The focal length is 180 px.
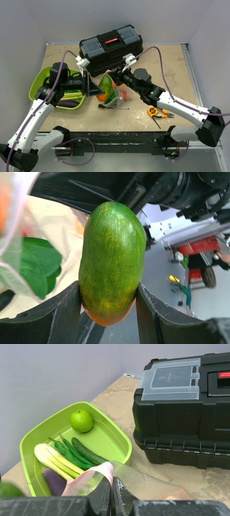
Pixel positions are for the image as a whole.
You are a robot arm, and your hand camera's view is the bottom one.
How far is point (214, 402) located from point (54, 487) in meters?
0.419

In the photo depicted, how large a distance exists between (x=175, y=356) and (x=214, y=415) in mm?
390

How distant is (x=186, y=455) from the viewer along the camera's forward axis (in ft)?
1.292

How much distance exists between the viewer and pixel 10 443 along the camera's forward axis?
0.625 m

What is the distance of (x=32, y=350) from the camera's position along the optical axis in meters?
0.570

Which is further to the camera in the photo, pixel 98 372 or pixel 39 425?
pixel 98 372

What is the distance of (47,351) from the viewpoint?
60.4 centimetres

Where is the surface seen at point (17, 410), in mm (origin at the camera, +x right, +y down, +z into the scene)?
(-336, -66, 604)

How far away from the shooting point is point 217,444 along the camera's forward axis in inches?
12.94

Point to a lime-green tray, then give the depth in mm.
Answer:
[109, 438], 578 mm

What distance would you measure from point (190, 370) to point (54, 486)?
43.4 cm

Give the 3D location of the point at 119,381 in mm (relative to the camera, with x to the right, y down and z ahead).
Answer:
(21, -224, 824)

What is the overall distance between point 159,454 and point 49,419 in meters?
0.413

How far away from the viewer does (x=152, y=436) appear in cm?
38.1

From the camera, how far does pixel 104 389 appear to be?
835 millimetres

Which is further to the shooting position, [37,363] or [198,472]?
[37,363]

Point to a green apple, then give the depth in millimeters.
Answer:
(82, 421), 599 millimeters

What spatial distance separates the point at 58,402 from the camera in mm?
699

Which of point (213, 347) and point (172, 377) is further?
point (213, 347)
